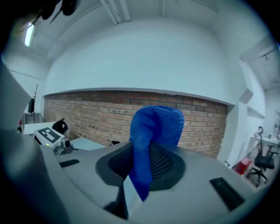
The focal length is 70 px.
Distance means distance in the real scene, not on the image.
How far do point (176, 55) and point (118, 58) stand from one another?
0.61 metres

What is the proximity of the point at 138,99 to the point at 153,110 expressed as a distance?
607mm

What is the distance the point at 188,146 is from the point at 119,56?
1.29 m

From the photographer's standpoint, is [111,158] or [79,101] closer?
[111,158]

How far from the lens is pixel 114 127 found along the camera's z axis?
0.72 meters

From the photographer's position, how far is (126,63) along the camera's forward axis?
1.886 ft

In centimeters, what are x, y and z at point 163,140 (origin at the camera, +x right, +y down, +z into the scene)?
(3.3, 4.6, 9.1)

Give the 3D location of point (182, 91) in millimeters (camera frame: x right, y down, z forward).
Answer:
(363, -159, 508)

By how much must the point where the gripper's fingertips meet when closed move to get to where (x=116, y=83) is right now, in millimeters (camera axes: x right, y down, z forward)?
(-218, -310, 474)

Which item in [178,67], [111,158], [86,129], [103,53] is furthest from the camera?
[86,129]

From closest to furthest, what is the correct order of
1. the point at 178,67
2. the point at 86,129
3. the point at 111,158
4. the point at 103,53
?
the point at 111,158 < the point at 178,67 < the point at 103,53 < the point at 86,129

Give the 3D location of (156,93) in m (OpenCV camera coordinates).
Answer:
(0.163, -0.169, 0.670)

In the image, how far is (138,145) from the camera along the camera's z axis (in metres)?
0.09

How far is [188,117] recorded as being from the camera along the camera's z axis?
62.4 centimetres

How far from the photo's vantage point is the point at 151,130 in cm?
9.7

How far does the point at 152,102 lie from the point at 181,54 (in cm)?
62.4

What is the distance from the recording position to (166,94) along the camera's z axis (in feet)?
2.15

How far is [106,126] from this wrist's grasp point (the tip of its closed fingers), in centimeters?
75.9

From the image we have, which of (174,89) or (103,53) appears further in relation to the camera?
(103,53)

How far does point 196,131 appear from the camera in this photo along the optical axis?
0.61 m

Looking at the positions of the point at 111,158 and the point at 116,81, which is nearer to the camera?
the point at 111,158

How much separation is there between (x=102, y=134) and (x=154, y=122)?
34.00 inches

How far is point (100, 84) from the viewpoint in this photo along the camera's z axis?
605 millimetres

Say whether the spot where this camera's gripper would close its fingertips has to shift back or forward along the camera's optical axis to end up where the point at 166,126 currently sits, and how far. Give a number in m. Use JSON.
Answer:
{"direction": "back", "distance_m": 0.020}

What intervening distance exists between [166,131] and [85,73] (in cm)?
105.7

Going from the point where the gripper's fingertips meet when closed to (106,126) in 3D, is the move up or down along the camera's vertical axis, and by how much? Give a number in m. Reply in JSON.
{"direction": "down", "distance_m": 0.142}

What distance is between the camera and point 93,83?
617 mm
